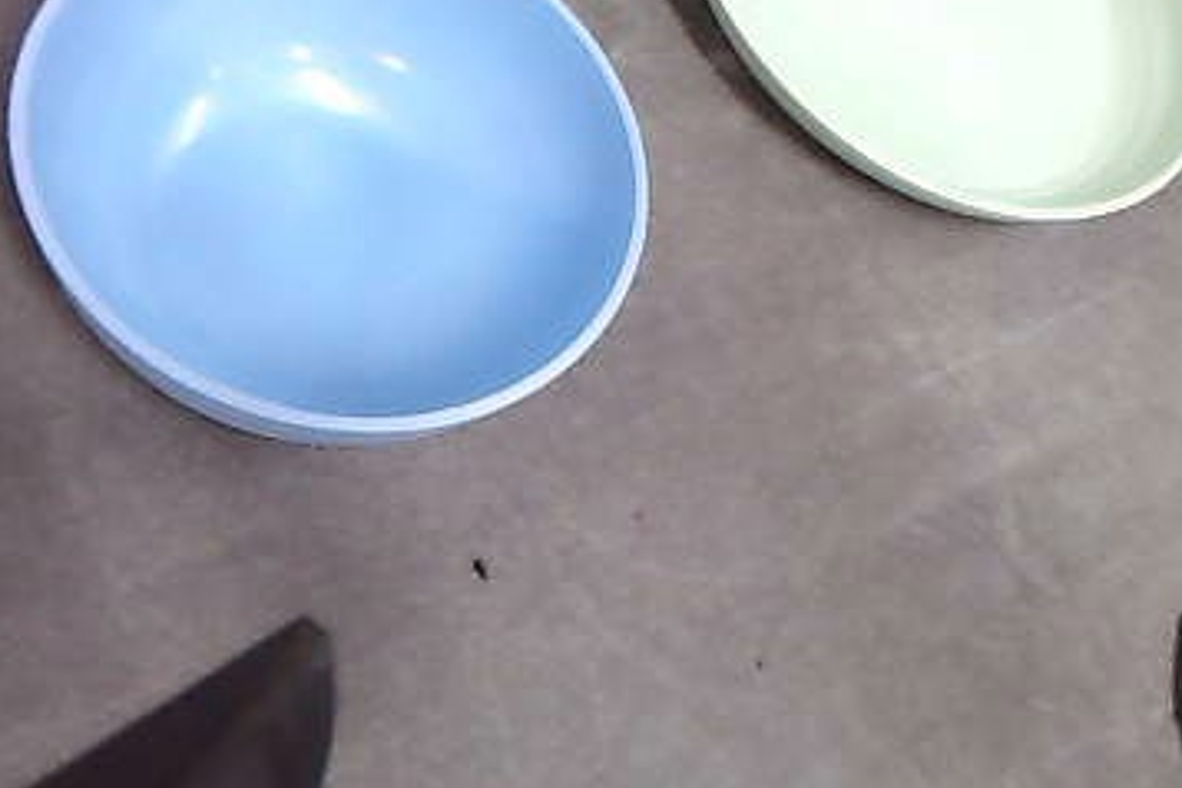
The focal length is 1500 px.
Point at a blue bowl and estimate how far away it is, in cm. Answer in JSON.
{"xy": [326, 150], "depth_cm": 37.9}
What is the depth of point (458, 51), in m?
0.383
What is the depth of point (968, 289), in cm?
46.1
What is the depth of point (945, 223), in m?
0.469
